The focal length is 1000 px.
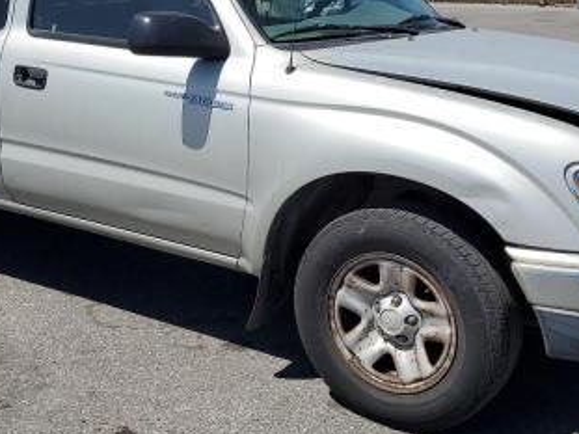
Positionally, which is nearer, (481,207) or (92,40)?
(481,207)

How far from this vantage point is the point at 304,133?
3.63 m

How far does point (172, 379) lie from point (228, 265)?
510 mm

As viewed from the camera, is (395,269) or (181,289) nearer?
(395,269)

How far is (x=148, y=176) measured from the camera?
4066 mm

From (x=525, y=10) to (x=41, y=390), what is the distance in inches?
1049

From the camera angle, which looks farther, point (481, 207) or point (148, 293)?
point (148, 293)

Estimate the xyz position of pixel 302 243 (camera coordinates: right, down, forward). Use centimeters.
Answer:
(5, 10, 399)

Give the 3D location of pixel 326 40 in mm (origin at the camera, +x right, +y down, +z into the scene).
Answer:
(150, -716, 4056)

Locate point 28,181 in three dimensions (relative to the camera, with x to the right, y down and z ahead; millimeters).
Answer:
(-1175, -159, 4447)

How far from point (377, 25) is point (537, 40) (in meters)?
0.79

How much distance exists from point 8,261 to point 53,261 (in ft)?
0.81

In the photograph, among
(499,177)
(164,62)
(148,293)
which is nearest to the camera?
(499,177)

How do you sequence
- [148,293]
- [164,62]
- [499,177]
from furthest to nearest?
[148,293] > [164,62] > [499,177]

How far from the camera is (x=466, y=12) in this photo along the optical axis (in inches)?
1089

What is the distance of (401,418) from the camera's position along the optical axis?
3.60 meters

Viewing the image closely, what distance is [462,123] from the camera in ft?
10.9

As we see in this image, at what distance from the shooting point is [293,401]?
12.7ft

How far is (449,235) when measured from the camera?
340 cm

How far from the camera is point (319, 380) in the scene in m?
4.08

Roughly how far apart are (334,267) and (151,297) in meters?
1.60

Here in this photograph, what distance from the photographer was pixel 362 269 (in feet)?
11.9

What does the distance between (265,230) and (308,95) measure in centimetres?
54
